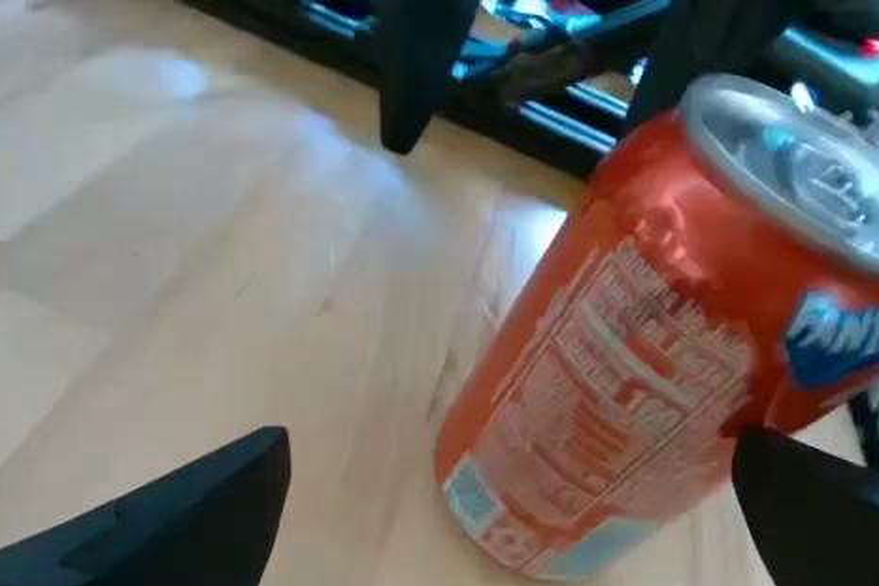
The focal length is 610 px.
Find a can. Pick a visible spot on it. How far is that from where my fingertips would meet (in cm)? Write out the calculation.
Where the fingertips would meet: at (507, 452), depth: about 11.0 cm
Can: at (670, 323), depth: about 10.7 cm
Ahead = object depth - fingertip depth = 10.7 - 11.0 = -0.3 cm
Right of the fingertips: about 2.8 cm
Down from the fingertips: about -2.3 cm
Straight-line distance = sqrt(ahead^2 + right^2 + down^2) = sqrt((-0.3)^2 + 2.8^2 + (-2.3)^2) = 3.6 cm
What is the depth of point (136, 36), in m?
0.288
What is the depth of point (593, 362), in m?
0.120
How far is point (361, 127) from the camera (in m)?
0.299
